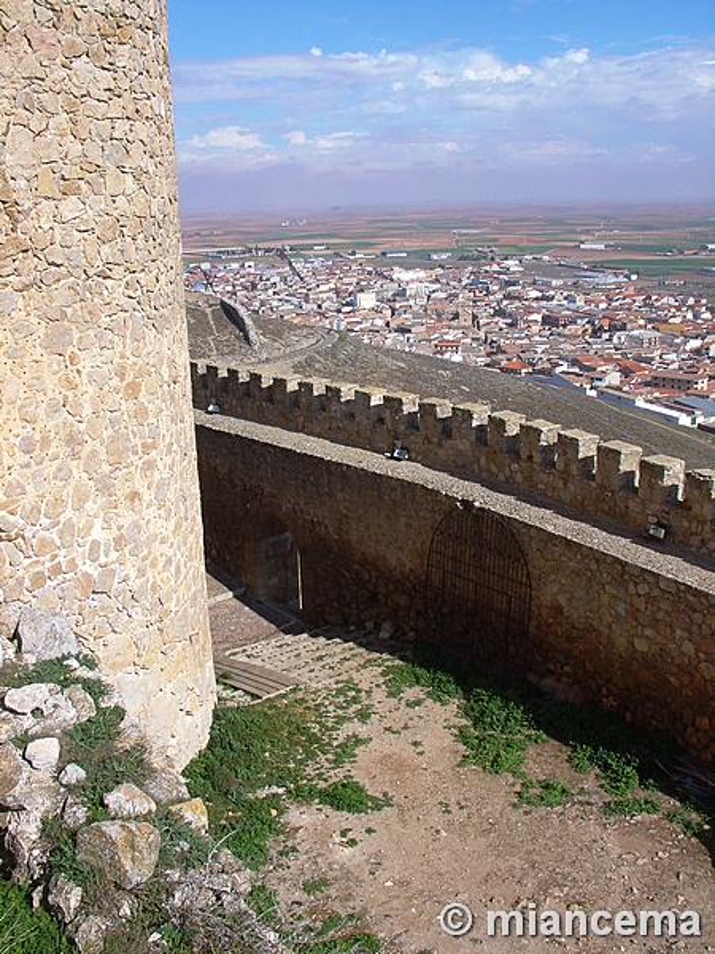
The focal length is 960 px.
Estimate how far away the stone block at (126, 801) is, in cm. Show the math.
Edge pixels: (102, 802), (155, 802)
Physical size ≈ 21.5 cm
Size in pixels = 155 - 102 = 53 px
Distance = focal length × physical size / size in pixels = 960 × 21.5 / 53 = 389.4 cm
